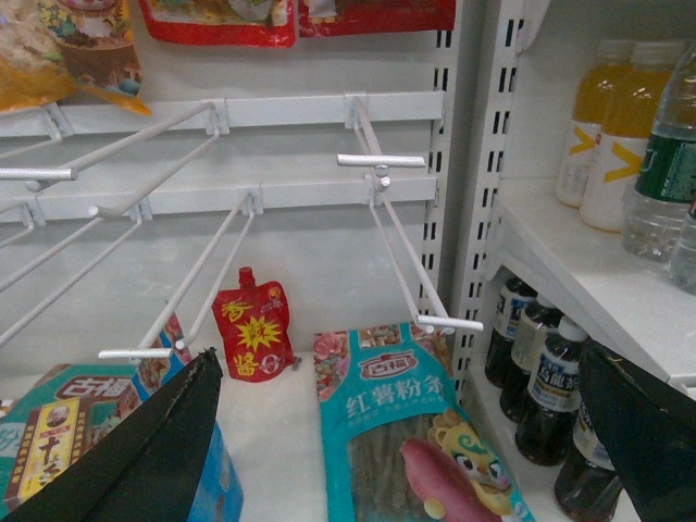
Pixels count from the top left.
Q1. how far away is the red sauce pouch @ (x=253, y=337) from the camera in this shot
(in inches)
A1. roughly 23.3in

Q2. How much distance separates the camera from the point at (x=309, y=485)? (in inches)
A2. roughly 18.8in

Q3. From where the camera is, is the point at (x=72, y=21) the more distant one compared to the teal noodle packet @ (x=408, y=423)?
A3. no

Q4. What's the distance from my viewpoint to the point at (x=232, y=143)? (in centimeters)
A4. roughly 50.5cm

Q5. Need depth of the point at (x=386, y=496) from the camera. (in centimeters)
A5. roughly 43.0cm

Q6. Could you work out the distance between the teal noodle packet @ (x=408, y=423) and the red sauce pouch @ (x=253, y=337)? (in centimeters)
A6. roughly 23.5cm

